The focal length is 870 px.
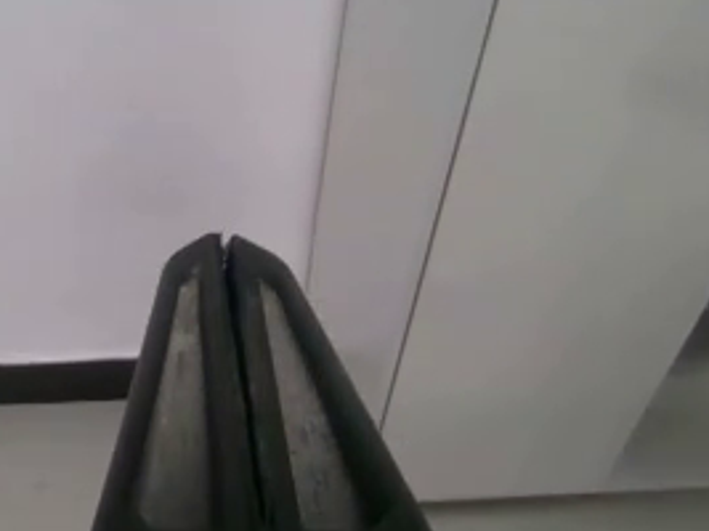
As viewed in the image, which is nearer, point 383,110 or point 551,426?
point 383,110

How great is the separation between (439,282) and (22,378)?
655 mm

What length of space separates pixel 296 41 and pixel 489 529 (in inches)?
25.12

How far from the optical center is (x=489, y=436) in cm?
94.0

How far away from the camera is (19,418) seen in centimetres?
115.5

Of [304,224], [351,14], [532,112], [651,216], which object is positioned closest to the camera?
[532,112]

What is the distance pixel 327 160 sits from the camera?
1005 millimetres

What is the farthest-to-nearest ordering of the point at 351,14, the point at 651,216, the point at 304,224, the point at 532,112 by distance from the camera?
the point at 304,224 → the point at 351,14 → the point at 651,216 → the point at 532,112

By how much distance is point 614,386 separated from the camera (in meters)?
0.932

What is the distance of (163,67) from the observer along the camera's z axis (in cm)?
91.3

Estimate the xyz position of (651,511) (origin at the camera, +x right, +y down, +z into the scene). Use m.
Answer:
(0.365, 0.313, 1.206)

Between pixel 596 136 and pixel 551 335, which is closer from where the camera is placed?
pixel 596 136

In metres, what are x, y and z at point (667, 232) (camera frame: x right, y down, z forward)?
(0.249, -0.026, 0.798)

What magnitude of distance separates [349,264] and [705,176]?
329mm

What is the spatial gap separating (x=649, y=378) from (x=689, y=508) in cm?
38.3

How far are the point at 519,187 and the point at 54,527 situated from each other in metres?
0.714

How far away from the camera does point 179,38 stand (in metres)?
0.899

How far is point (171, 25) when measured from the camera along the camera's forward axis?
2.915ft

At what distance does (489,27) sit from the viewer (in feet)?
2.039

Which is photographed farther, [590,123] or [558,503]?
[558,503]

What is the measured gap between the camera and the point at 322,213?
3.400 feet

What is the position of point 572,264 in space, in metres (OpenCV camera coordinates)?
(0.175, 0.000, 0.796)

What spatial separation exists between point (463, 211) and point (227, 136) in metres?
0.364
